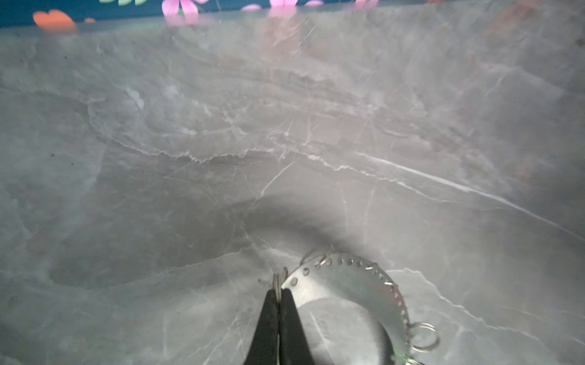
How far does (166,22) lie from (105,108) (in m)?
0.113

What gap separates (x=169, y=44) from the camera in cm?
20.8

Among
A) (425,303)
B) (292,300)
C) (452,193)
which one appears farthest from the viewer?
(452,193)

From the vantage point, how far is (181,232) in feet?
0.527

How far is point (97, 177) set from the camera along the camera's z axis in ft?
0.538

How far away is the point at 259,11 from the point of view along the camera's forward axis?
0.823ft

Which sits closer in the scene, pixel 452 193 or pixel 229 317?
pixel 229 317

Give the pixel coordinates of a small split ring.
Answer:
(278, 283)

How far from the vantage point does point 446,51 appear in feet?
0.849

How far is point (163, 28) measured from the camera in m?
0.213

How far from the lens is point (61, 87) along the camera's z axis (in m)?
0.181

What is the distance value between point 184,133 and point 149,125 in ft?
0.101

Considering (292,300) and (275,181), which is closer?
(292,300)

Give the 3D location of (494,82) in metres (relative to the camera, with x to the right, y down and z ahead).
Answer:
(0.267, -0.119, 0.254)

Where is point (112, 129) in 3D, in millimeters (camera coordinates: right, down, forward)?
(-145, -45, 176)

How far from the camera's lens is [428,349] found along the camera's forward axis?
160 mm

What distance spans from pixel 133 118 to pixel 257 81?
0.118 meters

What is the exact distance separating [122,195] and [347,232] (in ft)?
0.613
